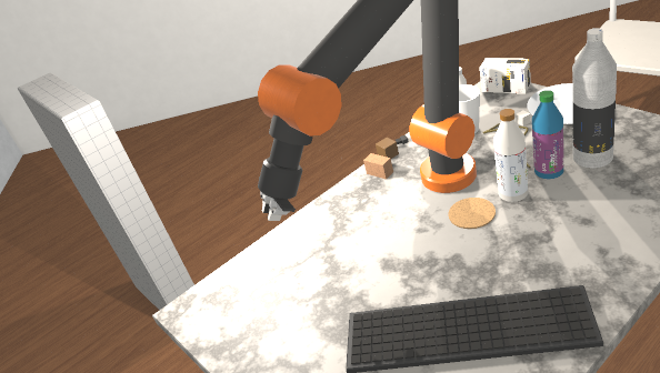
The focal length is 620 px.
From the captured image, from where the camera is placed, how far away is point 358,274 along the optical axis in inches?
50.33

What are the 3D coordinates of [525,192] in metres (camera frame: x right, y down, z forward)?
(0.427, 0.013, 1.335)

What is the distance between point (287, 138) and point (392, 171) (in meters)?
0.516

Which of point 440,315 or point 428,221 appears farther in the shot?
point 428,221

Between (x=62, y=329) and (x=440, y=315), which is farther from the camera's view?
(x=62, y=329)

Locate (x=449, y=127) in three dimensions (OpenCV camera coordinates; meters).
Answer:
(0.257, -0.127, 1.320)

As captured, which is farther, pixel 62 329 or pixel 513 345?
pixel 62 329

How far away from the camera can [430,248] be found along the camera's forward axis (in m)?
1.289

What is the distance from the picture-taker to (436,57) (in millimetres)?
1271

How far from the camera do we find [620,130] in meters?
1.454

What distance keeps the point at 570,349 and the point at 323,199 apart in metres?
0.696

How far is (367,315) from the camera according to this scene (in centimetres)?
116.1

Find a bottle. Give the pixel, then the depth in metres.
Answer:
(593, 102), 1.271 metres

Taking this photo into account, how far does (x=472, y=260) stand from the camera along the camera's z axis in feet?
4.040

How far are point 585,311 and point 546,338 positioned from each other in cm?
9.0

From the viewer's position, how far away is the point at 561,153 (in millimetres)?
1343

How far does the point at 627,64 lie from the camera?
238.2cm

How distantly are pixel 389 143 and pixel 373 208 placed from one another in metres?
0.211

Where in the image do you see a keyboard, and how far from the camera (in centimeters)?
[471, 330], 107.4 centimeters

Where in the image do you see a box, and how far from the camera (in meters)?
(505,76), 1.681 meters
